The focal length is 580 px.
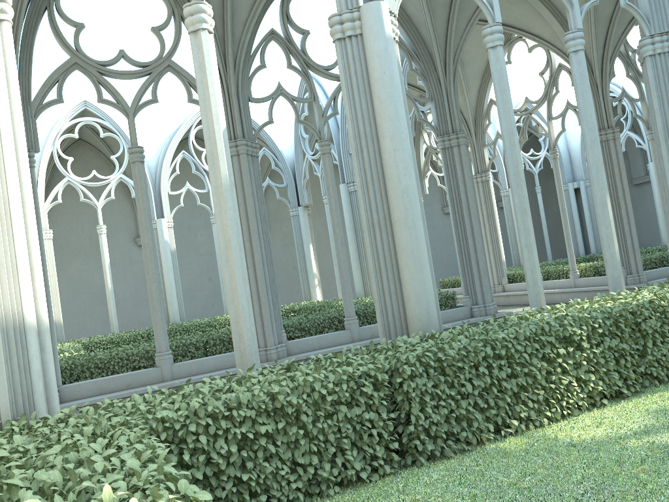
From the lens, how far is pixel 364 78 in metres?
5.56

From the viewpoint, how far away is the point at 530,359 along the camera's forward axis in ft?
16.0

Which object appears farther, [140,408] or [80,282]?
[80,282]

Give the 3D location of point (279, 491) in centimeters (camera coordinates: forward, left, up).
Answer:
(379, 36, -157)

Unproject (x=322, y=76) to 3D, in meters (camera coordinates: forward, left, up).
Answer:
(10.90, 0.23, 3.29)

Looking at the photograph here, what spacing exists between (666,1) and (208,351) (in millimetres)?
8443

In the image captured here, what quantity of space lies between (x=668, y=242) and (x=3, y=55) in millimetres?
14936

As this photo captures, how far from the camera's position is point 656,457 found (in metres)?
3.74

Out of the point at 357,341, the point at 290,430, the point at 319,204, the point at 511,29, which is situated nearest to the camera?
the point at 290,430

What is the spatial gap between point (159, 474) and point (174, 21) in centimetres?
917

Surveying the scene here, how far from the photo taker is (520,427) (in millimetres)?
4694

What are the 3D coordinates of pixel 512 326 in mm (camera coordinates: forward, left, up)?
(4988, -1533, -650)

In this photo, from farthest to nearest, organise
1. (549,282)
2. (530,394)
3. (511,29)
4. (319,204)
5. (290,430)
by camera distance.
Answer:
(319,204)
(549,282)
(511,29)
(530,394)
(290,430)

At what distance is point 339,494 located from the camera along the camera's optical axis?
12.9ft

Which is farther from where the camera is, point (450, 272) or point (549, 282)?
point (450, 272)

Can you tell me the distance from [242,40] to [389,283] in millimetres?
6178

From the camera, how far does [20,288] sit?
4.12 m

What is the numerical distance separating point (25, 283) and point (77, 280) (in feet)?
57.2

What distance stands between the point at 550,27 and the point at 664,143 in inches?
301

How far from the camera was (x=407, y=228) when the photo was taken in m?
5.37

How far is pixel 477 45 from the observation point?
1644cm

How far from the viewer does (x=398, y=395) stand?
435 centimetres

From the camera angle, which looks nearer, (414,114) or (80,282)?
(414,114)
